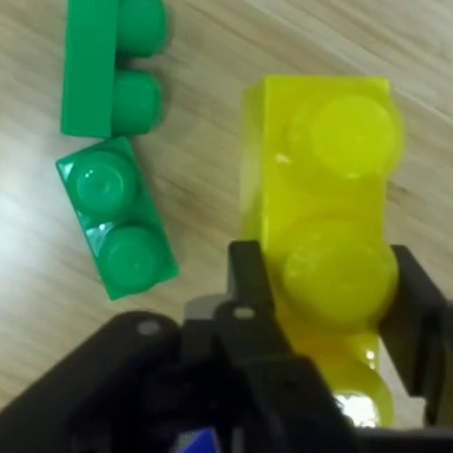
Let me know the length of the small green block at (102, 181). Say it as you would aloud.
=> Sixty millimetres.
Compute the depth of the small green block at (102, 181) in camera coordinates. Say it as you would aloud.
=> Two hundred forty-six millimetres.
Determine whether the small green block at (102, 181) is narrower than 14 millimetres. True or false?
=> False.
